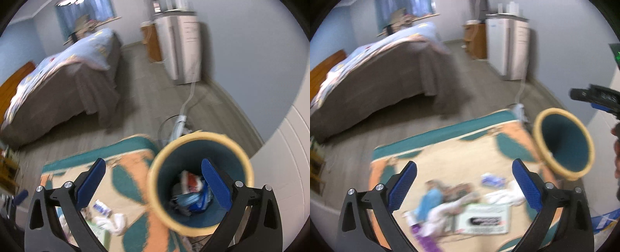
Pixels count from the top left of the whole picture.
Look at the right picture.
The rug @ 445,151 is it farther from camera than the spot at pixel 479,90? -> no
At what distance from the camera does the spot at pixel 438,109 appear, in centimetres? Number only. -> 75.1
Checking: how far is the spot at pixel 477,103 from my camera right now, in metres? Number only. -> 0.795
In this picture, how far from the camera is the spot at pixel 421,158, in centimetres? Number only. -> 30.9
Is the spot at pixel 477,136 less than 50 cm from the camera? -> yes
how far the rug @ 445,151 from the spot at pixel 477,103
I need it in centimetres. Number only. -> 54.7
